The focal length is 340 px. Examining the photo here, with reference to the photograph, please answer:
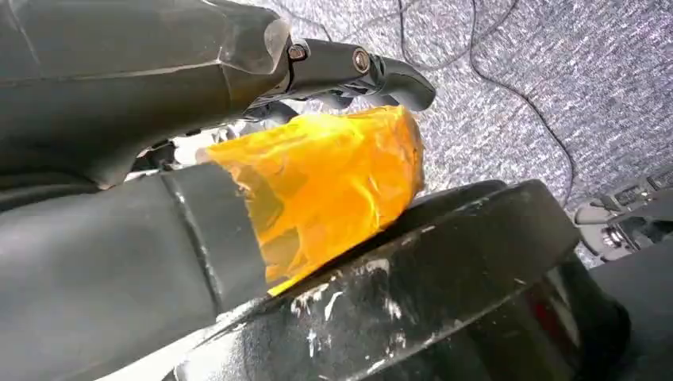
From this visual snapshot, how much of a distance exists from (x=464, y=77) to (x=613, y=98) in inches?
9.26

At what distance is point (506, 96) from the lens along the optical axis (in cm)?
59.0

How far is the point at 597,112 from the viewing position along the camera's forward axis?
0.51 m

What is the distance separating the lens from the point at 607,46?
48.4cm

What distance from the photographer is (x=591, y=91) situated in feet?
1.66

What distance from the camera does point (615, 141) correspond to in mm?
498

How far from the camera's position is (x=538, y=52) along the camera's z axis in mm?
543

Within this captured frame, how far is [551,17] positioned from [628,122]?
194mm

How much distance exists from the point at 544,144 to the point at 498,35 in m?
0.20

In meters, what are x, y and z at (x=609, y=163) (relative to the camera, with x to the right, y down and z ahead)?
(0.398, -0.050, 0.508)

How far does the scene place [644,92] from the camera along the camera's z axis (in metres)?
0.47

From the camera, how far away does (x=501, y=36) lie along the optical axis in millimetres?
578

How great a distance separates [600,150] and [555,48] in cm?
17.2

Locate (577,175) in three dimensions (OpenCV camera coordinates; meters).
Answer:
(0.371, -0.035, 0.541)

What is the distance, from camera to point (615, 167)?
0.50m

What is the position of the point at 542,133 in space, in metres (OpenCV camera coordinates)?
(0.329, -0.105, 0.566)

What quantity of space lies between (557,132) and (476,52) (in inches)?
7.87

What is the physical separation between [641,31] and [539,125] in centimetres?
16.9
